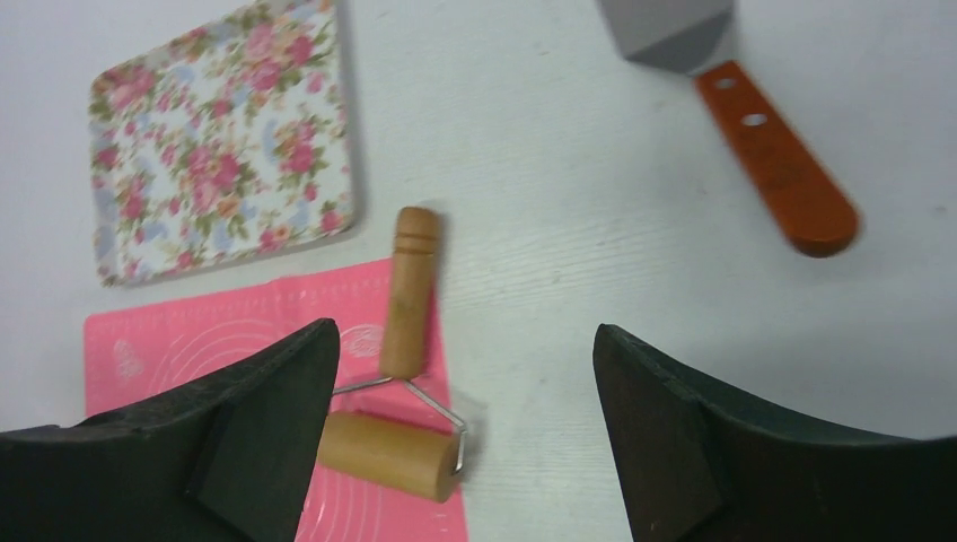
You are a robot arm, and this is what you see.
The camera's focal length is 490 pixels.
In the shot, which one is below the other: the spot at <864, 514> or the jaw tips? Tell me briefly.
In the shot, the spot at <864, 514> is below the jaw tips.
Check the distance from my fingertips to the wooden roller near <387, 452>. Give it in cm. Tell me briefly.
About 19.5 centimeters.
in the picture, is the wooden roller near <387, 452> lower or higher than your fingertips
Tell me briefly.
In the picture, the wooden roller near <387, 452> appears lower than the fingertips.
